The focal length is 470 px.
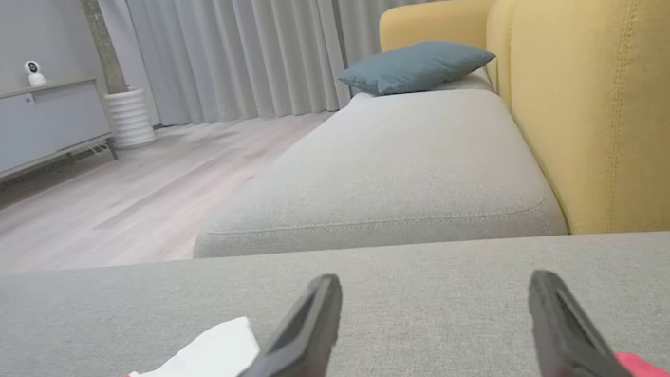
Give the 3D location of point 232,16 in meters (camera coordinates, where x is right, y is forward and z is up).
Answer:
(-0.759, 4.004, 1.306)

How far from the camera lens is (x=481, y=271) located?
1.236ft

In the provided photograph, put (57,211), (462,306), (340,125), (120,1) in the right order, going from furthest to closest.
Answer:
(120,1), (57,211), (340,125), (462,306)

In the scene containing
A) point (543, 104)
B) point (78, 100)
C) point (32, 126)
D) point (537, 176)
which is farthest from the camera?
point (78, 100)

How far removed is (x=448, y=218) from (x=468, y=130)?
1.313 ft

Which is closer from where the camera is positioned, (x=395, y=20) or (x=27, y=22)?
(x=395, y=20)

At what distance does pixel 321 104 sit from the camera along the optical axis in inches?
158.02

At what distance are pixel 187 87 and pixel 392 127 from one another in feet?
11.570

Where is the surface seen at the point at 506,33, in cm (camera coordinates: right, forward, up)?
(57.6, 157.0, 52.4)

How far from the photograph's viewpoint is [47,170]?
333.2 cm

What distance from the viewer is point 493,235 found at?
1.998 feet

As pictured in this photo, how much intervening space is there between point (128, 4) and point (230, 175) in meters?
2.414

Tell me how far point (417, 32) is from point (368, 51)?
3.306 ft

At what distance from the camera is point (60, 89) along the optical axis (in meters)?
2.977

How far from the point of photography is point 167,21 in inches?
163.03

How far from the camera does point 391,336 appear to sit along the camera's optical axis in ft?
1.010

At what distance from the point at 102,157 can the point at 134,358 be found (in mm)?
3418

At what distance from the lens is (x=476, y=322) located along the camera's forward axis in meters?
0.303

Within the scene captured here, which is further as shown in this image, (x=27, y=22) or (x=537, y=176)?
(x=27, y=22)

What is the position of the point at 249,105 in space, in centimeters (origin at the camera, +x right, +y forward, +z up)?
(-68.0, 418.7, 66.5)

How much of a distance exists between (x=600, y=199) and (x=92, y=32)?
12.170 feet

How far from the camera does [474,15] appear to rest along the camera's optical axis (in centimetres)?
270.0

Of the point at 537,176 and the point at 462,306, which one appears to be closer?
the point at 462,306
